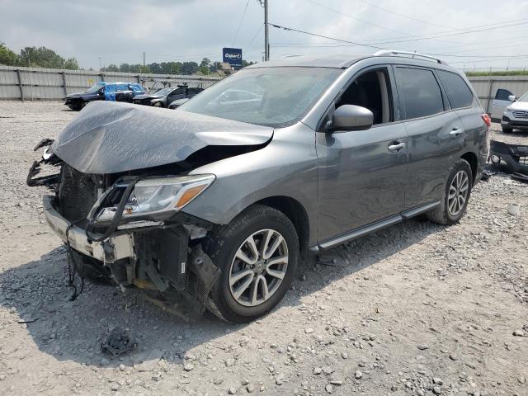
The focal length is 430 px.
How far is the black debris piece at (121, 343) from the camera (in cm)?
279.4
